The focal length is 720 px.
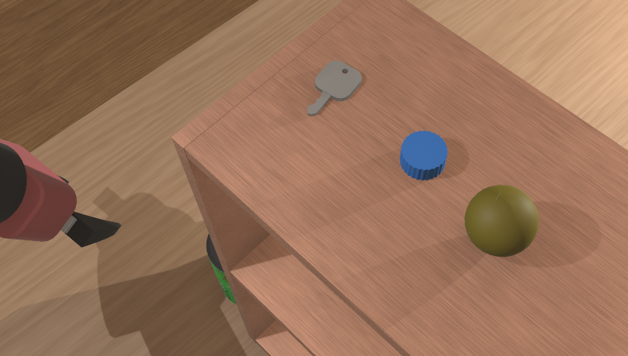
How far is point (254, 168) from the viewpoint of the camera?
1.451ft

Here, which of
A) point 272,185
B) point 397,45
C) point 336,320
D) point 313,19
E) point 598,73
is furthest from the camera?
point 313,19

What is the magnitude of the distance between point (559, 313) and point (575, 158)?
3.98 inches

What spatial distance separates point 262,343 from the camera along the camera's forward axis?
0.808 meters

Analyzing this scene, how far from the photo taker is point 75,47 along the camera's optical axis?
1.908 meters

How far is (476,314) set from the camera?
39.2 centimetres

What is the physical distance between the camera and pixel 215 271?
0.775 meters

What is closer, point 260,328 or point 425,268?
point 425,268

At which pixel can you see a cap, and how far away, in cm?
(423, 155), 42.8 cm

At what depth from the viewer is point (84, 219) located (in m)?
0.652

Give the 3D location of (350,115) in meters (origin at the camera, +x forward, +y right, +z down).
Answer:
(0.459, 0.023, -0.040)

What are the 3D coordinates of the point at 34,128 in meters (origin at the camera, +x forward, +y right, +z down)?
(1.786, -0.697, -0.123)

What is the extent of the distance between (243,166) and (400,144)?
9.9 cm

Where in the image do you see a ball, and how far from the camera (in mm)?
[501, 220], 378 mm

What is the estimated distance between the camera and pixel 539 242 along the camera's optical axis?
0.411 meters

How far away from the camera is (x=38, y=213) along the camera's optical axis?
0.583 metres

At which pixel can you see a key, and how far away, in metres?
[335, 84], 0.467 metres

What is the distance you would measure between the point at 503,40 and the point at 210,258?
542 millimetres

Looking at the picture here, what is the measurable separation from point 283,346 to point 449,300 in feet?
1.447

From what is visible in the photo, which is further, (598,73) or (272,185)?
(598,73)
